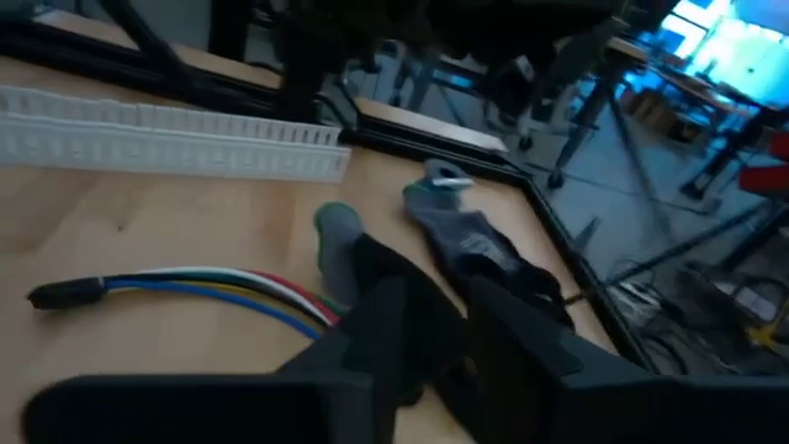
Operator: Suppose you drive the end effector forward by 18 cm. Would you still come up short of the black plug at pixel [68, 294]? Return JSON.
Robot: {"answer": false}
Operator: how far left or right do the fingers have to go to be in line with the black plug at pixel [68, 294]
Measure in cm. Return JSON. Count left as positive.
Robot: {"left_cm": 22.2}
